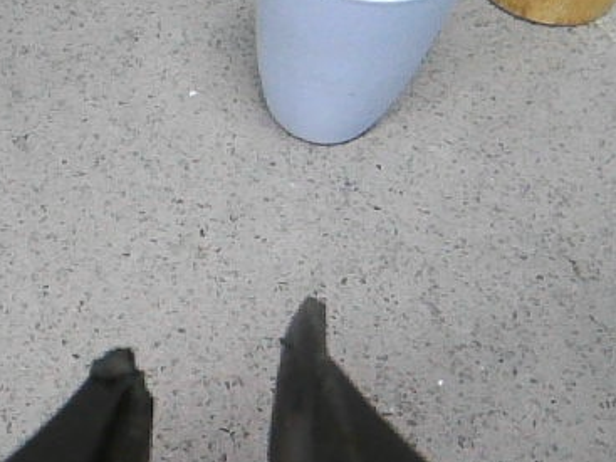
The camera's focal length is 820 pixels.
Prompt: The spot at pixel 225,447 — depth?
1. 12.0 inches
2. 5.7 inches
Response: 1.

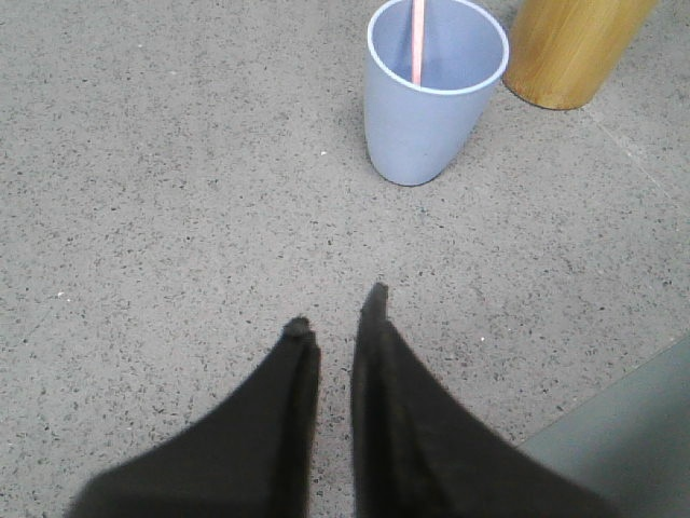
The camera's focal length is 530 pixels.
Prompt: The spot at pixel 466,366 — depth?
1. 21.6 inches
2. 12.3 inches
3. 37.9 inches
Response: 2.

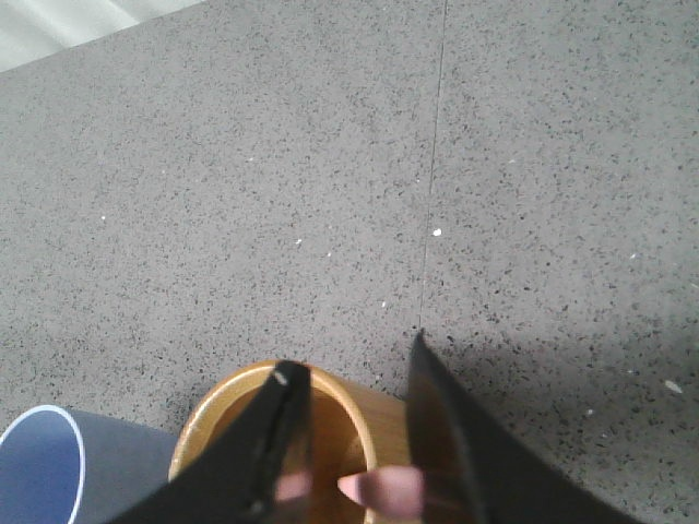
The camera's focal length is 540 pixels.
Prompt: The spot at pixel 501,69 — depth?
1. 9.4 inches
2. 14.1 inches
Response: 2.

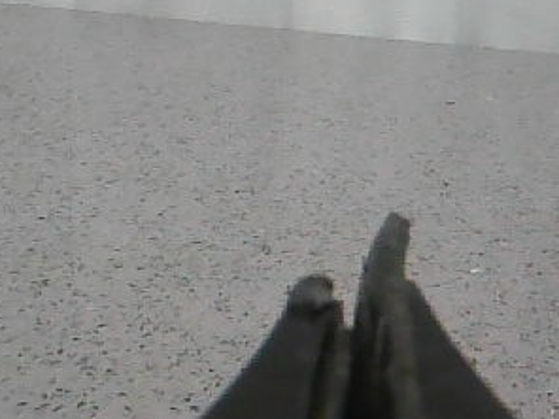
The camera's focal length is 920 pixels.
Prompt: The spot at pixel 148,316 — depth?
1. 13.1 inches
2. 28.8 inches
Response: 1.

